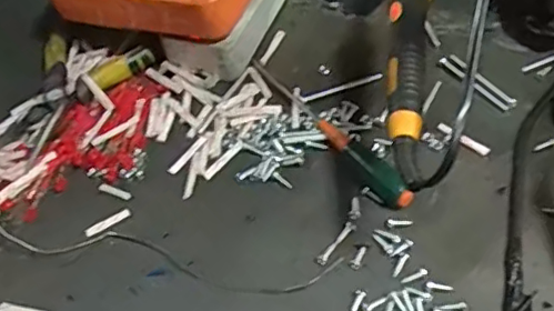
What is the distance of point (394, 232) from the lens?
0.345 meters

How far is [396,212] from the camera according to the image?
351 mm

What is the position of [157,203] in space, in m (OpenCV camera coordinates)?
(-0.071, 0.029, 0.379)

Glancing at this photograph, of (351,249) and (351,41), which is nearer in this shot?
(351,249)

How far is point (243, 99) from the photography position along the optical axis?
41.6cm

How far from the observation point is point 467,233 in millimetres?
338

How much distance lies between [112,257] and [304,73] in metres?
0.171

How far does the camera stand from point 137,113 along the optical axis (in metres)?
0.419

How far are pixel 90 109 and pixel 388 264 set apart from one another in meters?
0.225

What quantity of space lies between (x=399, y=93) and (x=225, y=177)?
0.126 m

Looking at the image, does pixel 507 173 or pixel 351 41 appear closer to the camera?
pixel 507 173

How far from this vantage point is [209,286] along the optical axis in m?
0.338

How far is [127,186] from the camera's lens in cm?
38.9

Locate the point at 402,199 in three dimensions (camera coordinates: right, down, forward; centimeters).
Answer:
(7.1, 2.5, 34.6)

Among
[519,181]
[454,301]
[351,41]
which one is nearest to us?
[454,301]

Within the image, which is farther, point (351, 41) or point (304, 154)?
point (351, 41)

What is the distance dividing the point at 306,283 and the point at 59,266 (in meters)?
0.140

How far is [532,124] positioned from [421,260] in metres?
0.121

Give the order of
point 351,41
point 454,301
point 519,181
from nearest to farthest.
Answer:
point 454,301
point 519,181
point 351,41

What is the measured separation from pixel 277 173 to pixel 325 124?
4.7 cm

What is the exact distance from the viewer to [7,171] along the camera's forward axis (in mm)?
398

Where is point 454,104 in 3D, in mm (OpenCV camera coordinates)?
(116, -33, 398)

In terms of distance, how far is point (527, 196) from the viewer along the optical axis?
34.4 centimetres
